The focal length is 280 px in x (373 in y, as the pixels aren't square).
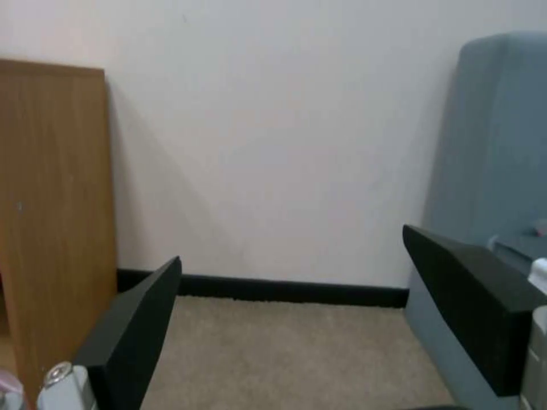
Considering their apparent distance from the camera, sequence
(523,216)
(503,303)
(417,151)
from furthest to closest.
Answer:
1. (417,151)
2. (523,216)
3. (503,303)

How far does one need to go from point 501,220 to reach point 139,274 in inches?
34.04

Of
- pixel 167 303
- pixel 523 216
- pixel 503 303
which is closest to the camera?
pixel 503 303

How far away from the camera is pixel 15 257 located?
40.2 cm

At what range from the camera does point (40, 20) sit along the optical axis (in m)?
0.59

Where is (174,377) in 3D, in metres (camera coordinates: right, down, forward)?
(-0.208, 0.268, 0.570)

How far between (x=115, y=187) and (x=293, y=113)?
46.3 centimetres

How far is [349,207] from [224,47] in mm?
437

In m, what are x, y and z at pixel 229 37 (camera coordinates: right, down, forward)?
(-0.102, -0.290, 0.629)

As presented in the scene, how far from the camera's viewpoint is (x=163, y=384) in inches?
21.85

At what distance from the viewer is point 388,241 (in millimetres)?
780

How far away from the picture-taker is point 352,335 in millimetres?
731

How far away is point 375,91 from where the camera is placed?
2.233 feet

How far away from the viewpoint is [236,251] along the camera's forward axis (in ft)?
2.47

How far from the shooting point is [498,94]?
53.1cm

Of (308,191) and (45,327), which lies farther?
(308,191)

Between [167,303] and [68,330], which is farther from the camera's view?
[68,330]

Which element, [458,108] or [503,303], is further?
[458,108]

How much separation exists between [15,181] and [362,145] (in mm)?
685

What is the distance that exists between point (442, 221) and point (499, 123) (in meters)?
0.20

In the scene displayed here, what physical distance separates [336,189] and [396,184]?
16.4 centimetres

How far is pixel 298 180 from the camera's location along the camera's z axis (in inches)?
28.32

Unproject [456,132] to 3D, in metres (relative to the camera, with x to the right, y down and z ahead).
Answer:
(0.424, -0.128, 0.638)
